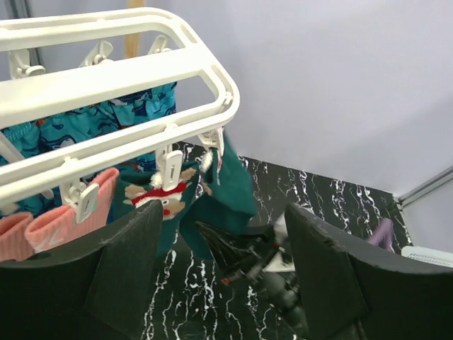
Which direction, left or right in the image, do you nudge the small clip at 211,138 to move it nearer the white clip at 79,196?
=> left
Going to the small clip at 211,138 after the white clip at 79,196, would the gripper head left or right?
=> right
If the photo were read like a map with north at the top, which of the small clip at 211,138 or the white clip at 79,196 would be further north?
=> the small clip
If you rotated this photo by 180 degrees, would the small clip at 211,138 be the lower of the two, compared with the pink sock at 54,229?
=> yes
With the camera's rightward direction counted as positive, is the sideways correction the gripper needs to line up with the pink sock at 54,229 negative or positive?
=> negative
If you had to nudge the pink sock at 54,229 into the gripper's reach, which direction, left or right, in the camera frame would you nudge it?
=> right
